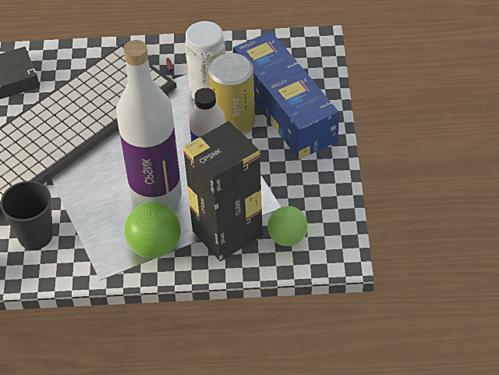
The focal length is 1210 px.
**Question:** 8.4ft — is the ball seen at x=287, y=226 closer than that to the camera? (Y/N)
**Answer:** Y

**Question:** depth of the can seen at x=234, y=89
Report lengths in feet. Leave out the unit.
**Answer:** 5.8

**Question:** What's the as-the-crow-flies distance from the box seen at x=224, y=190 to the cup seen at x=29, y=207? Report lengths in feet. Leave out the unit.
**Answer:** 1.0

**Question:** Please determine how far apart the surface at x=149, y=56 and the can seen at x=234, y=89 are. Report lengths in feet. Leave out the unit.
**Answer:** 0.8

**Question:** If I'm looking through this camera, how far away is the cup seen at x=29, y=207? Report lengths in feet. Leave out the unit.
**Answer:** 5.7

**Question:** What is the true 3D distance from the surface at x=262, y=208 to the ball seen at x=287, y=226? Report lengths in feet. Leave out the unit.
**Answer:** 0.3

